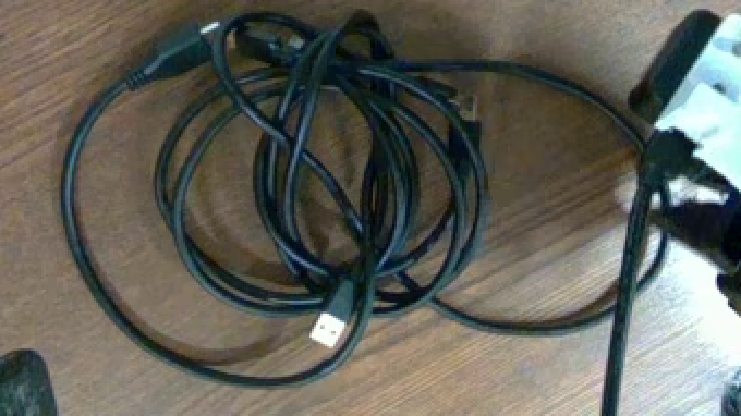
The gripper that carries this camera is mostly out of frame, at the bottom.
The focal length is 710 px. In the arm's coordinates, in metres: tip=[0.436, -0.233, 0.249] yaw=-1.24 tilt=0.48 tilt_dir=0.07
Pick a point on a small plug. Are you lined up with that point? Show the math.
Small plug: pixel (330, 323)
Where the gripper would land: (335, 217)
Gap right in the image ≈ -0.003 m
Gap up in the image ≈ -0.048 m
Image right, in the arm's axes = (cos(yaw), sin(yaw)) = (cos(-1.24), sin(-1.24)) = (0.325, -0.946)
Image up, in the arm's axes = (-sin(yaw), cos(yaw)) = (0.946, 0.325)
Move = gap right × image right + gap up × image up = -0.003 × (0.325, -0.946) + (-0.048) × (0.946, 0.325) = (-0.046, -0.013) m
New position = tip + move = (0.436, -0.233) + (-0.046, -0.013) = (0.390, -0.246) m
Distance to move = √((-0.046)² + (-0.013)²) = 0.048 m
Lined up (within 0.02 m)? 0.048 ≥ 0.02, so no
